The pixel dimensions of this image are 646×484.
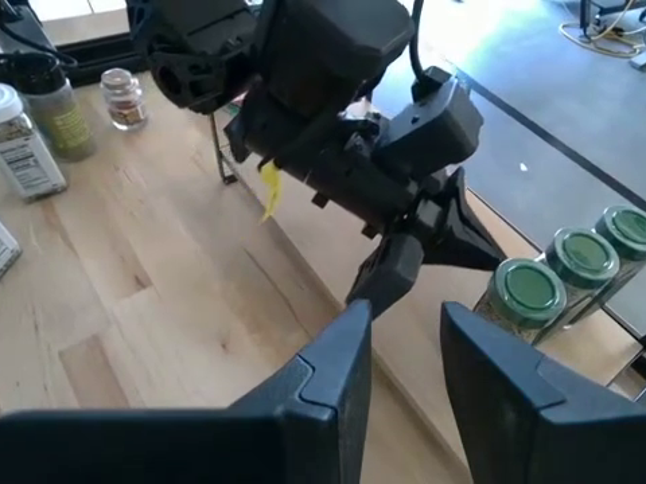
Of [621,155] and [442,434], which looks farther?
[621,155]

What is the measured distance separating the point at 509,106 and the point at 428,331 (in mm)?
2076

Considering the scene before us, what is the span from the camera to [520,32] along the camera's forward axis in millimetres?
2610

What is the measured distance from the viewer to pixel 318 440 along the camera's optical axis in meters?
0.047

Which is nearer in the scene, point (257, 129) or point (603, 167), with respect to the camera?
point (257, 129)

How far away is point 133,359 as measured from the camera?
374 millimetres

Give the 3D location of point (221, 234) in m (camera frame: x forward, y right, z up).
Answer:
(0.459, -0.102, 0.007)

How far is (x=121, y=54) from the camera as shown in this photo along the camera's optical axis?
2.068 ft

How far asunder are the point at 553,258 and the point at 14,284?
448mm

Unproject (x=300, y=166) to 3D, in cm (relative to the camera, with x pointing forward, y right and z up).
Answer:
(28.5, -1.3, 4.9)

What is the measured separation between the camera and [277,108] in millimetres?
271

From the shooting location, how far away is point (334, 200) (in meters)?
0.295

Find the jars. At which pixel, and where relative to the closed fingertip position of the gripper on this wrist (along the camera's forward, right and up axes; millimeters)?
(528,293), offset (143, 101, -12)

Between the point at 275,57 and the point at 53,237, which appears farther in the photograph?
the point at 53,237

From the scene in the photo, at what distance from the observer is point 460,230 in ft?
0.950

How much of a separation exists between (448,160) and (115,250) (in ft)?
1.100

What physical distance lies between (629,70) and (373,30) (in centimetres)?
299.6

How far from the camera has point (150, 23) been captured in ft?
0.925
